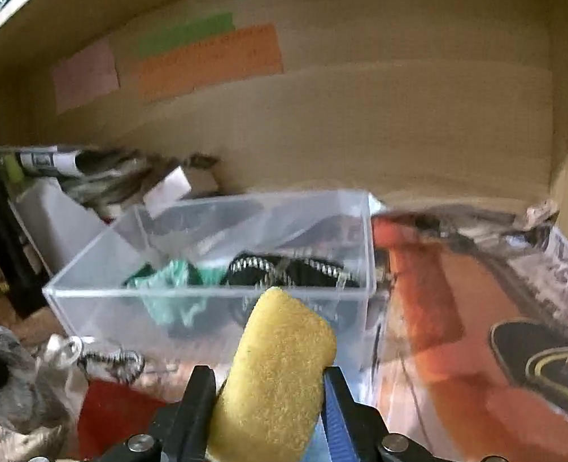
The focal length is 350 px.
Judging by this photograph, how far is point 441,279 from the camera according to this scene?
0.991 feet

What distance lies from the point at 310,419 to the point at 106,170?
1.371 feet

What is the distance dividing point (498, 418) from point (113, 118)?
56.7cm

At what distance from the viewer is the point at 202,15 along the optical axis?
1.207 feet

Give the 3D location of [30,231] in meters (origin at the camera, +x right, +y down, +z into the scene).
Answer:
(-0.319, -0.014, 0.357)

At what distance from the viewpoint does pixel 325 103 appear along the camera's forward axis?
0.387 meters

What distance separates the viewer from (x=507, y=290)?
269 mm

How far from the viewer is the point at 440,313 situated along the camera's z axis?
261mm

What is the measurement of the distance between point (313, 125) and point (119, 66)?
0.289 meters

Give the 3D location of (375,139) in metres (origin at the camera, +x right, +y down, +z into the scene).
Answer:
(0.106, -0.109, 0.389)

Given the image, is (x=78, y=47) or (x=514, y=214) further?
(x=78, y=47)

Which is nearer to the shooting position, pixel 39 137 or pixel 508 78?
pixel 508 78

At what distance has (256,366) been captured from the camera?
0.329 ft

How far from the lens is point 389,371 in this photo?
0.217 m

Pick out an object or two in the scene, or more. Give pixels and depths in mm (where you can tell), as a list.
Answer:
- yellow sponge (274, 387): 97 mm
- teal cloth (174, 307): 219 mm
- clear plastic box (212, 293)

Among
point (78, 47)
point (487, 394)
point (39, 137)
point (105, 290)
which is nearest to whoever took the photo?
point (487, 394)

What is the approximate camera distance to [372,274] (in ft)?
0.667

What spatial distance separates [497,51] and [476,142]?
0.115 metres
